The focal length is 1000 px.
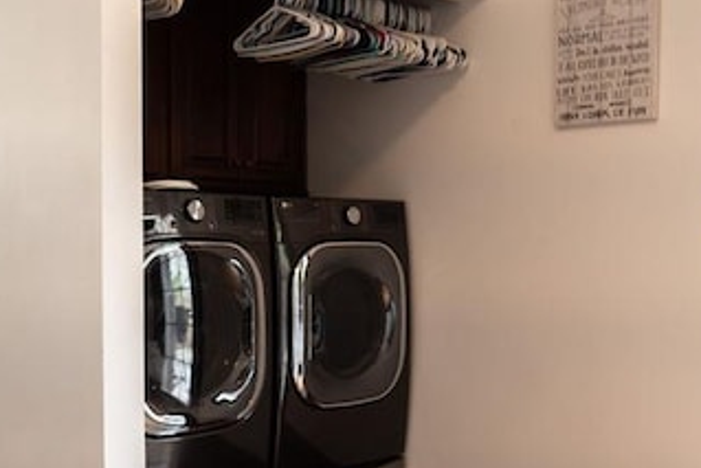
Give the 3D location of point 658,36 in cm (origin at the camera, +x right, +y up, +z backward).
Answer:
(92, 59, -309)

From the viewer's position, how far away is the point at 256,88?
3.75 meters

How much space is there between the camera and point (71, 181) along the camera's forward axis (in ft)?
8.25

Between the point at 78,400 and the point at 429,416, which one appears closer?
the point at 78,400

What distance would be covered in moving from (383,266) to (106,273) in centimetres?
135

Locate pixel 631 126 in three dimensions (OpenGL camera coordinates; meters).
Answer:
(0.86, 0.33, -3.13)

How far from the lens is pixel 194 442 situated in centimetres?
292

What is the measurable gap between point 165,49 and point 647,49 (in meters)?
1.57

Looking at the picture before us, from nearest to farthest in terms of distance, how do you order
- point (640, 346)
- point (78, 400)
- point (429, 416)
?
point (78, 400)
point (640, 346)
point (429, 416)

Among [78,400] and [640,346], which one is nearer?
[78,400]

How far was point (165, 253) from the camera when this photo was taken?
285 cm

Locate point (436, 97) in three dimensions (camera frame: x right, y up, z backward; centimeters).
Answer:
(31, 49, -366)

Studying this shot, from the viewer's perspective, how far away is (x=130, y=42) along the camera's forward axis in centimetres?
249

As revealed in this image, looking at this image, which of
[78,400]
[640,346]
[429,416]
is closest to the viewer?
[78,400]

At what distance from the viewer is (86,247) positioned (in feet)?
8.07

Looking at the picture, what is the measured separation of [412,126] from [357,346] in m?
0.85

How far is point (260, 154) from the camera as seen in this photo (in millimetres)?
3778

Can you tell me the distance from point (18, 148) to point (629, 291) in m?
1.85

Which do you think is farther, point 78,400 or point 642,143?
point 642,143

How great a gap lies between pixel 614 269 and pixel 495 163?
0.57 meters

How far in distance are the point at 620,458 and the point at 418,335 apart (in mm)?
878

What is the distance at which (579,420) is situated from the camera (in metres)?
3.23

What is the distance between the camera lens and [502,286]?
344 cm
